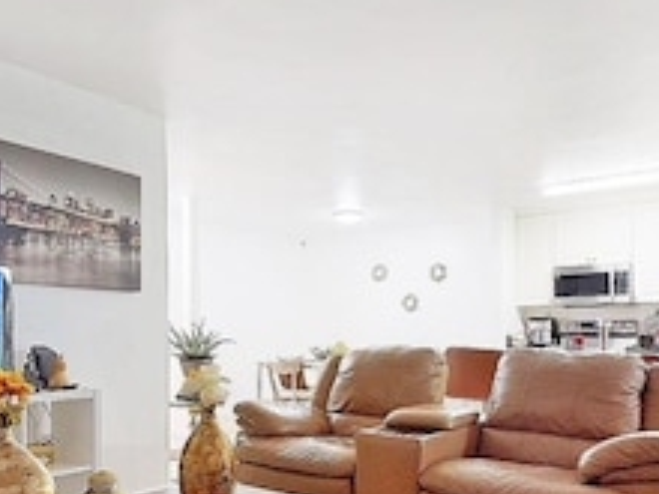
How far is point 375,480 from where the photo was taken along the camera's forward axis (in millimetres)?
2563

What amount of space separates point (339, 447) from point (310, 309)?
206 inches

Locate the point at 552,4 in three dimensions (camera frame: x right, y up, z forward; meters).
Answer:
(0.87, 0.91, 2.76)

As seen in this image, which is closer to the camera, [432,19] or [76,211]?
[432,19]

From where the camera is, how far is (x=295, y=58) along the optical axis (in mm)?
3265

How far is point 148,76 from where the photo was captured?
137 inches

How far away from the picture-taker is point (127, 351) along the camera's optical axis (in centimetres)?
375

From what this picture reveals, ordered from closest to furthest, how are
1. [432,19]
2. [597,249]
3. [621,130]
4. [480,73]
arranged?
[432,19]
[480,73]
[621,130]
[597,249]

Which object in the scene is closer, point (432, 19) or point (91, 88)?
point (432, 19)

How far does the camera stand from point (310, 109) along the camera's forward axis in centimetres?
397

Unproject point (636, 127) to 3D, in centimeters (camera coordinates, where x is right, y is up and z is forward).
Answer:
(191, 70, 432)

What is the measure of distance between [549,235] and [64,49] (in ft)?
16.6

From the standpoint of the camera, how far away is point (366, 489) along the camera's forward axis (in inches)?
102

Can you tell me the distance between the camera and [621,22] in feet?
9.53

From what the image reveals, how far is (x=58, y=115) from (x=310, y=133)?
1528 mm

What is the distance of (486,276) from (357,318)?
1694mm

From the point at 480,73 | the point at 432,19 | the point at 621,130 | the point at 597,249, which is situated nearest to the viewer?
the point at 432,19

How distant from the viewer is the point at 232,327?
7558mm

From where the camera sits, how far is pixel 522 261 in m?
6.97

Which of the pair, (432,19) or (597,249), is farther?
(597,249)

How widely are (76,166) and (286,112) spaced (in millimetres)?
1197

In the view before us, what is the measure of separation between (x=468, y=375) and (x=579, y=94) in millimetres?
1625

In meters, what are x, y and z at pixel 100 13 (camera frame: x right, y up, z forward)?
(-0.91, 0.90, 2.84)
